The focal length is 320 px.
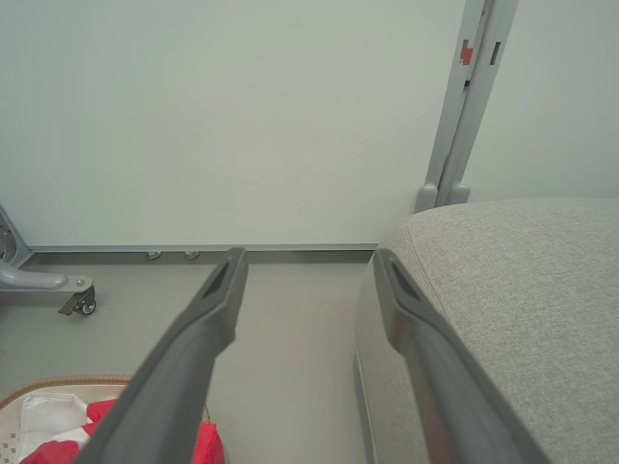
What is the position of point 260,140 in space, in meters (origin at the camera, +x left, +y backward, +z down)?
(0.094, -0.599, -0.175)

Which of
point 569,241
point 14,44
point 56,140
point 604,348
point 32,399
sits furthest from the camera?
point 56,140

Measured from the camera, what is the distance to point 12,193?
644mm

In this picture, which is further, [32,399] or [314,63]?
[314,63]

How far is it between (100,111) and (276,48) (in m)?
0.34

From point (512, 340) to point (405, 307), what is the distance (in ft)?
0.70

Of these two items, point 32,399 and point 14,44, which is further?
point 14,44

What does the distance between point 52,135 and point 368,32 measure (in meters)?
0.61

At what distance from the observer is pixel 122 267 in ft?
2.60

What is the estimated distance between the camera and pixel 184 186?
652 millimetres

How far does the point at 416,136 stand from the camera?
605 millimetres

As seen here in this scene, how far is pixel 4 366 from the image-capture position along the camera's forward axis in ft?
1.86

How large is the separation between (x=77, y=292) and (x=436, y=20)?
85.1 centimetres

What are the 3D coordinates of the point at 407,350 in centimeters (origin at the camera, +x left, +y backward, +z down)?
(-2.5, -8.1, 3.0)

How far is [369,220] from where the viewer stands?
28.08 inches

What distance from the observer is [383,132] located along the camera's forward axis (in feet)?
1.96

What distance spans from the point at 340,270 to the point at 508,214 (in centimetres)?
46.2

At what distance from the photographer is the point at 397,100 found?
56.6cm

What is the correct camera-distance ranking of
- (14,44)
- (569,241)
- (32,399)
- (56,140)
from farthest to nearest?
(56,140)
(14,44)
(32,399)
(569,241)

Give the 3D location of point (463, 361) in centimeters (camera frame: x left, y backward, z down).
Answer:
(-3.3, -6.8, 2.8)

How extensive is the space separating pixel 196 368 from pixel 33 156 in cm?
77.3

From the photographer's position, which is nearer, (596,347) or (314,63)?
(596,347)

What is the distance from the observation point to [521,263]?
29.4 centimetres
